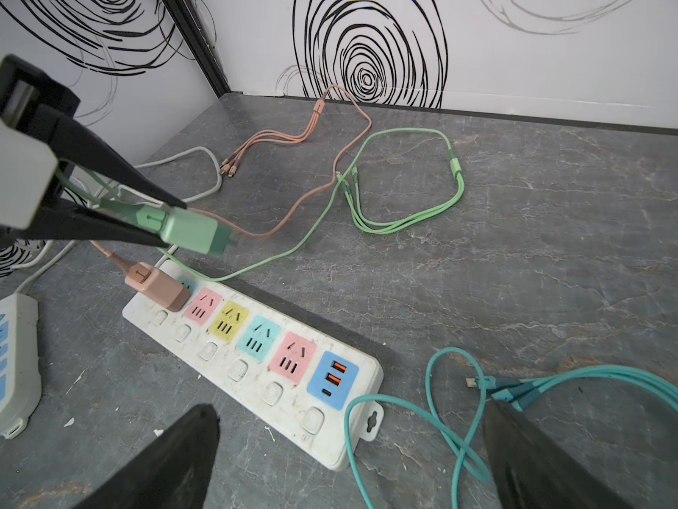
Checking: how far is the tan plug near x=156, y=286 from my camera right now?
[A] 290 mm
[B] 538 mm

[A] 290 mm

For the white power strip near x=255, y=383 and the spot at x=533, y=413, whose distance to the camera is larger?
[A] the white power strip near x=255, y=383
[B] the spot at x=533, y=413

[A] the white power strip near x=255, y=383

Along the optical axis, what's the offset from the spot at x=441, y=130 to the spot at x=260, y=145?
[A] 55 mm
[B] 27 mm
[C] 114 mm
[D] 13 mm

[C] 114 mm

Roughly how far is the tan plug near x=156, y=286 from the white power strip near x=255, y=383 in the actual scene?
[A] 97 mm
[B] 138 mm

[B] 138 mm

Give me the depth of the spot at x=637, y=242.
[A] 122 mm
[B] 251 mm

[B] 251 mm

